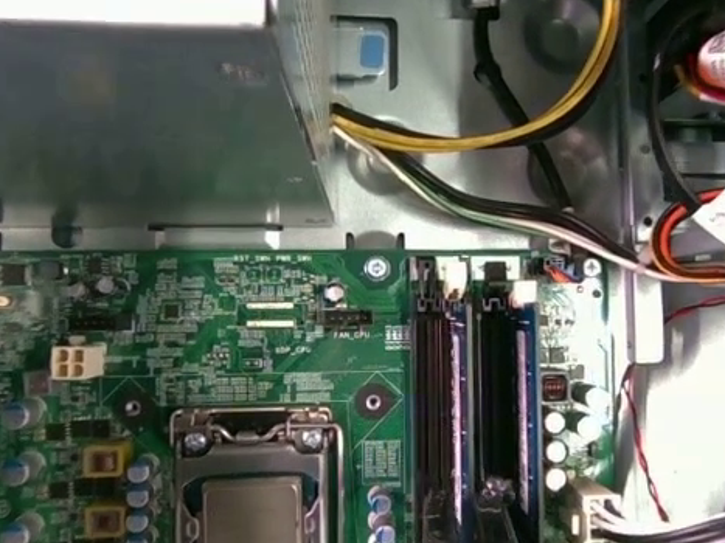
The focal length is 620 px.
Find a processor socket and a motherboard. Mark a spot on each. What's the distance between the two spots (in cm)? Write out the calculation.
Processor socket: pixel (249, 518), depth: about 18.9 cm
Motherboard: pixel (166, 318), depth: about 19.5 cm
Offset in the image plane: about 6.7 cm
Depth offset = 19.5 - 18.9 = 0.6 cm
Distance = sqrt(offset in the image plane^2 + depth offset^2) = sqrt(6.7^2 + 0.6^2) = 6.7 cm
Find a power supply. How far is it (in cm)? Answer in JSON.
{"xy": [104, 51], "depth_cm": 6.7}
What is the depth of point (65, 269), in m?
0.19
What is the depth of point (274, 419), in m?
0.20
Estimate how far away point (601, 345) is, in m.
0.21
